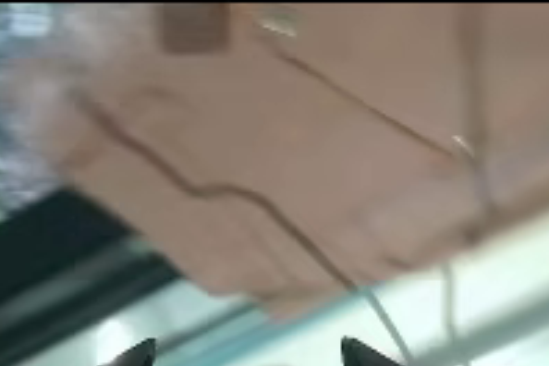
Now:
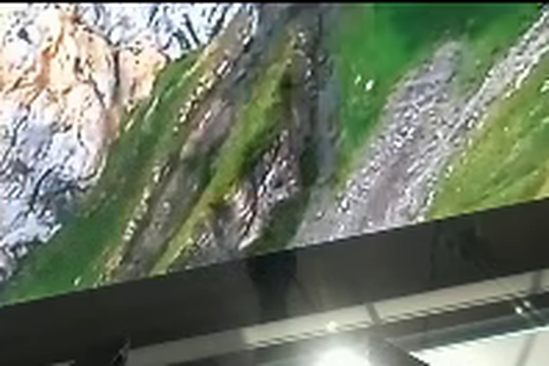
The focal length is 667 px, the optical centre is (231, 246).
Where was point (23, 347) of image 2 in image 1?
out of view
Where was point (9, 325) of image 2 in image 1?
out of view
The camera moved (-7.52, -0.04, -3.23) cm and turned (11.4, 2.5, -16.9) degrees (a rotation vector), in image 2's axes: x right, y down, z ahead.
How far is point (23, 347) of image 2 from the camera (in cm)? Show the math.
In image 1: out of view, so can't triangulate
Estimated depth ~ 35.3 cm
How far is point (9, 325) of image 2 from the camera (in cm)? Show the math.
In image 1: out of view, so can't triangulate
Estimated depth ~ 35.0 cm
